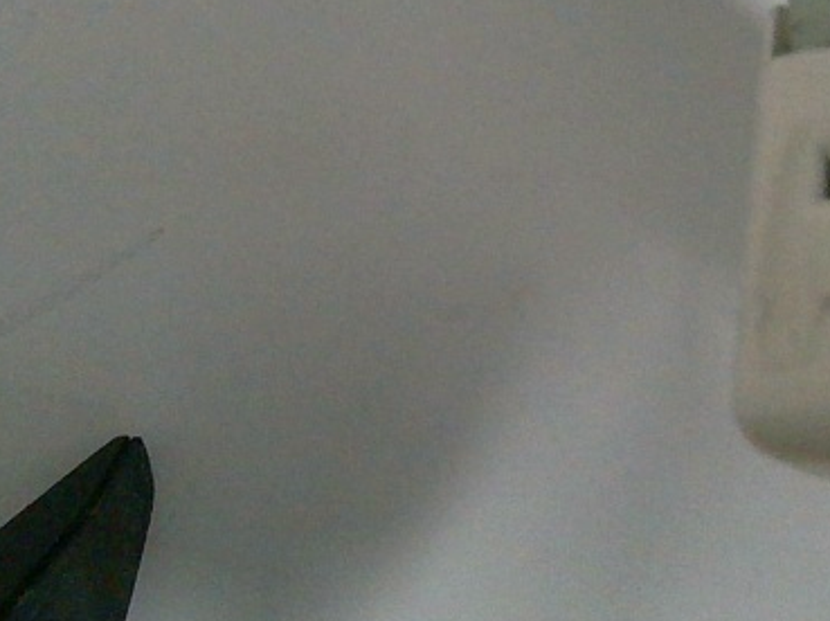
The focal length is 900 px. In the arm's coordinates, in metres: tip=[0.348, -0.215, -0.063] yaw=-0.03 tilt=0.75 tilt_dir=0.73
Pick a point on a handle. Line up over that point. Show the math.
Handle: pixel (817, 268)
Spot straight below the gripper: (387, 411)
Offset right in the image ≈ -0.013 m (measured in the arm's xy plane; from this camera angle, the point appears right of the landing spot)
Offset up in the image ≈ 0.023 m
Image right, in the arm's axes = (cos(yaw), sin(yaw)) = (cos(-0.03), sin(-0.03)) = (1.000, -0.030)
Image up, in the arm's axes = (-sin(yaw), cos(yaw)) = (0.030, 1.000)
Move = offset right * image right + offset up * image up = -0.013 * (1.000, -0.030) + 0.023 * (0.030, 1.000) = (-0.012, 0.023) m
New position = tip + move = (0.348, -0.215) + (-0.012, 0.023) = (0.336, -0.192) m
Distance to move = sqrt((-0.012)^2 + 0.023^2) = 0.026 m
Already lined up (within 0.02 m)? 0.026 >= 0.02, so no
